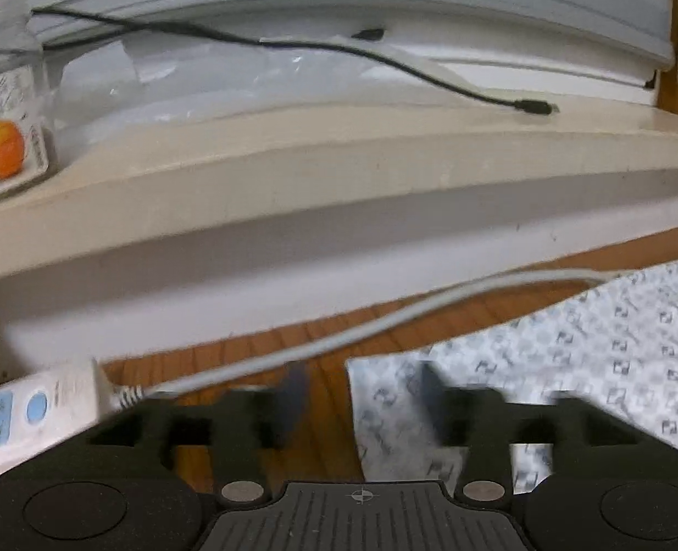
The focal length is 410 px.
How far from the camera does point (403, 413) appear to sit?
0.159 m

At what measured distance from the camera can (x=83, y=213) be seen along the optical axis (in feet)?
0.424

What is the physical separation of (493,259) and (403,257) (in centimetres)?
6.9

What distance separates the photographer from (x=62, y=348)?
0.195m

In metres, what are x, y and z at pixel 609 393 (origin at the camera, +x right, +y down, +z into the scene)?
(0.127, 0.057, 0.159)

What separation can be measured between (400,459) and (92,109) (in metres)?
0.226

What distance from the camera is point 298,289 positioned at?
0.744ft

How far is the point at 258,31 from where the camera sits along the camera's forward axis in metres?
0.218

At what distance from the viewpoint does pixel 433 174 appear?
16.8 centimetres

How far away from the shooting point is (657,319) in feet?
0.616

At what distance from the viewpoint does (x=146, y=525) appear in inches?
2.03

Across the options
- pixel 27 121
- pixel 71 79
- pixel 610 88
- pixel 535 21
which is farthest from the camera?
pixel 610 88

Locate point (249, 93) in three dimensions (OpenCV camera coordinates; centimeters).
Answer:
(-5.0, -9.9, 20.7)

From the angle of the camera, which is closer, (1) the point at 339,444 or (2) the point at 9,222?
(2) the point at 9,222

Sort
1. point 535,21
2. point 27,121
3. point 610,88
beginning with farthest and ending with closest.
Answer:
point 610,88 → point 535,21 → point 27,121

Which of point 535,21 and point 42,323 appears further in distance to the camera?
point 535,21

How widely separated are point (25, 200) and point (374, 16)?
0.236 metres

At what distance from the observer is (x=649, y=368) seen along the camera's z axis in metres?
0.164

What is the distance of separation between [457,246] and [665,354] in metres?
0.144

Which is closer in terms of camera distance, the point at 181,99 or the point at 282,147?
the point at 282,147

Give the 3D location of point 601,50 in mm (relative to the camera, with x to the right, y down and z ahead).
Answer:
(260, -226, 305)

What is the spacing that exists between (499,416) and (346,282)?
15.7cm

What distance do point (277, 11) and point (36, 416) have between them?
0.255 metres
